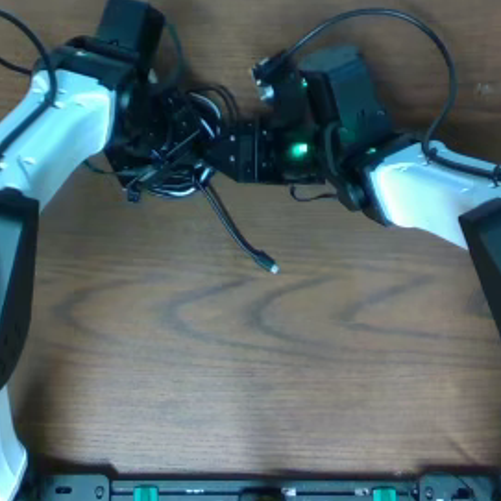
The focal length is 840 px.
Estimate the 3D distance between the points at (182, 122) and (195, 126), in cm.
1.6
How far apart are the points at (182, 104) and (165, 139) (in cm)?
4.5
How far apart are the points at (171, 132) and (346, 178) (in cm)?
18.2
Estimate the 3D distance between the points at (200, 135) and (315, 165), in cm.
11.4
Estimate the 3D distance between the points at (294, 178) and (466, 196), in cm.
28.9
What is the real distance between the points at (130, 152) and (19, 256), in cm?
32.1
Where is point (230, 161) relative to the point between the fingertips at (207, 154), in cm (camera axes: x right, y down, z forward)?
2.4, 0.8, -0.2
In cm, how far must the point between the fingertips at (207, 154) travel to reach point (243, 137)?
8.3
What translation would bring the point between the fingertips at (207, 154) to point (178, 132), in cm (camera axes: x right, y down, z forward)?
-3.1, -1.9, -9.7
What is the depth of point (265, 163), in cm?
83.5
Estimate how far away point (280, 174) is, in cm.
84.5
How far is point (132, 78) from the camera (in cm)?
68.7
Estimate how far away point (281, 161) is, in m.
0.83
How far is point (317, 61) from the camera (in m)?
0.77
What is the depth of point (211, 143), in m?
0.90
